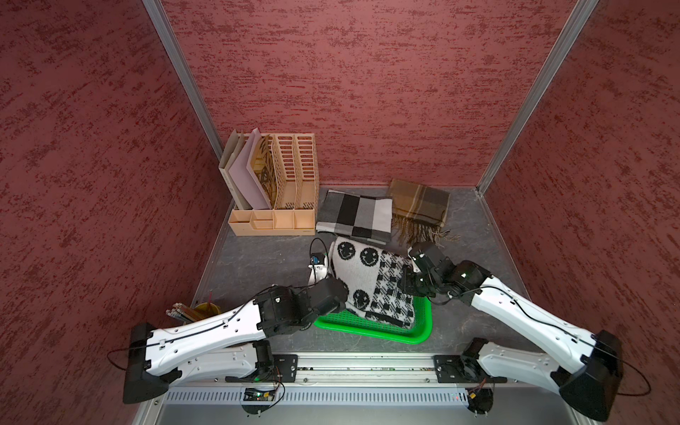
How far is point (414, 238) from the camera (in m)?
1.049
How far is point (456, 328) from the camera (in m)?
0.833
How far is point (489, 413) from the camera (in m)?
0.689
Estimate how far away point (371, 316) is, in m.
0.772
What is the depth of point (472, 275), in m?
0.533
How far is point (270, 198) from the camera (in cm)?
103.5
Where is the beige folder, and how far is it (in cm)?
(240, 203), 99.3 cm
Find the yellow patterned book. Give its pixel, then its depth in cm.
(262, 167), 100.9 cm
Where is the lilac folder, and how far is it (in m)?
(249, 188), 0.990 m
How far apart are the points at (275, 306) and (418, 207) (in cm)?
80.5
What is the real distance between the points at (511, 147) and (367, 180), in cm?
62.2
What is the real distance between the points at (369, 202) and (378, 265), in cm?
38.3
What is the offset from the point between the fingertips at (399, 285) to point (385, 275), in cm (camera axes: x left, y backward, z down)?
4.2, -1.2, -2.8
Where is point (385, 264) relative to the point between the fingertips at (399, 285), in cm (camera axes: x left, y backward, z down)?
3.9, -2.9, -5.8
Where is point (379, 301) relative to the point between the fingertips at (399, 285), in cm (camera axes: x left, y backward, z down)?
6.5, 1.8, 4.2
